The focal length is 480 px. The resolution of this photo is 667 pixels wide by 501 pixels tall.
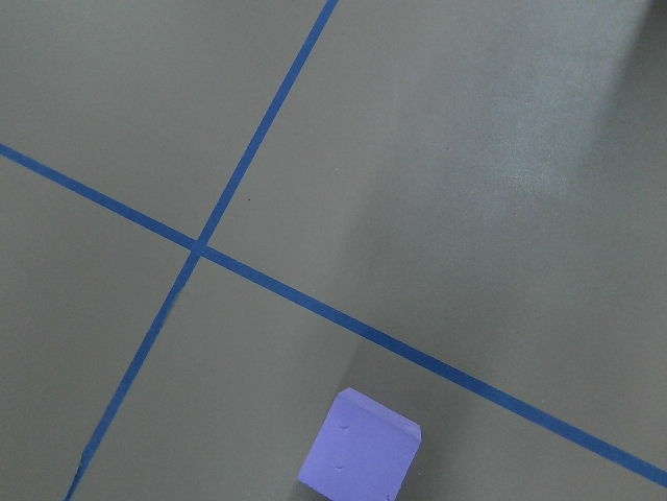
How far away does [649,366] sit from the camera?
1.146 ft

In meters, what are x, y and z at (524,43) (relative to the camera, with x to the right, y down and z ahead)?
(0.165, -0.177, 0.414)

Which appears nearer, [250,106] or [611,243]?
[611,243]

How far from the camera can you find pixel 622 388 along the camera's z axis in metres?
0.35

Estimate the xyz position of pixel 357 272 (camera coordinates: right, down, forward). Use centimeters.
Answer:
(2.0, 2.0, 39.7)

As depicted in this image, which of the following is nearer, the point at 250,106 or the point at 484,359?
the point at 484,359

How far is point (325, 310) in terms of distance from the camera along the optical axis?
0.40 metres

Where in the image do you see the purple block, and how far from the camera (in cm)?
(360, 449), 31.2 cm

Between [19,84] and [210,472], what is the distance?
1.400ft

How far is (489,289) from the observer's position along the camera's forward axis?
378 millimetres

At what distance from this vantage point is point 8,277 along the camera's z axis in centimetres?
44.8

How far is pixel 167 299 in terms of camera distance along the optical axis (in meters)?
0.42

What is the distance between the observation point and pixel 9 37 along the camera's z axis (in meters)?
0.51

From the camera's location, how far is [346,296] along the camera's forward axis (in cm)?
39.5

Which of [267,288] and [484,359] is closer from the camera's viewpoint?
[484,359]

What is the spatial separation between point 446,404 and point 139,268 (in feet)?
0.94

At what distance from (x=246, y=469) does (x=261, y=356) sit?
87mm

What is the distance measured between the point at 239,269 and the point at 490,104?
0.26m
